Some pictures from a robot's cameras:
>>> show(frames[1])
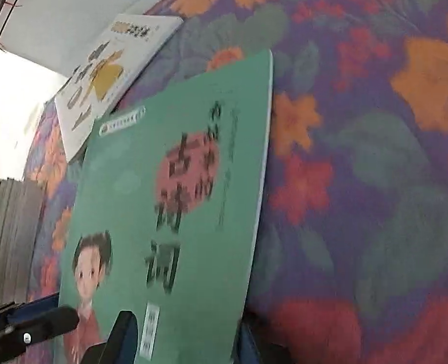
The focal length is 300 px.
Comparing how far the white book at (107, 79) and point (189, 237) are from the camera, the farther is the white book at (107, 79).
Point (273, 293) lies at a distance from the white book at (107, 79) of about 10.1 inches.
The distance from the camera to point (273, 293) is 4.0 inches.
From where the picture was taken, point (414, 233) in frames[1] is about 3.1 inches away.
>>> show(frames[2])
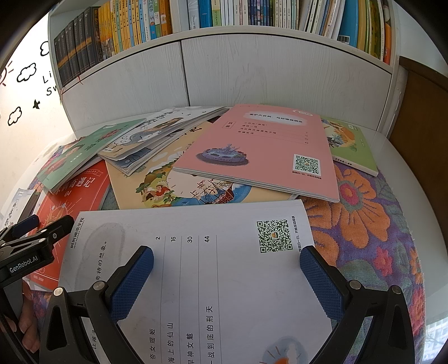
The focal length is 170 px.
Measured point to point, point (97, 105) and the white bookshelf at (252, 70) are 17.4 inches apart.
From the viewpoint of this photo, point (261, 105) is 11.3 inches away.
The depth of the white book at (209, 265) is 4.4 inches.
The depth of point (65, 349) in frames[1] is 6.8 inches.
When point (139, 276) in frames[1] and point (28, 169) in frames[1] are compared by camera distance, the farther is point (28, 169) in frames[1].
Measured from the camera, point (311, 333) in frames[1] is 3.4 inches away.
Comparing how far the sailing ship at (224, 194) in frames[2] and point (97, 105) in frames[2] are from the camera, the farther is point (97, 105) in frames[2].
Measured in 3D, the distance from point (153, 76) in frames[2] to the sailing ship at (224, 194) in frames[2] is 13.9 inches.
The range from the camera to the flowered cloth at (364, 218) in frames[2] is 5.1 inches.
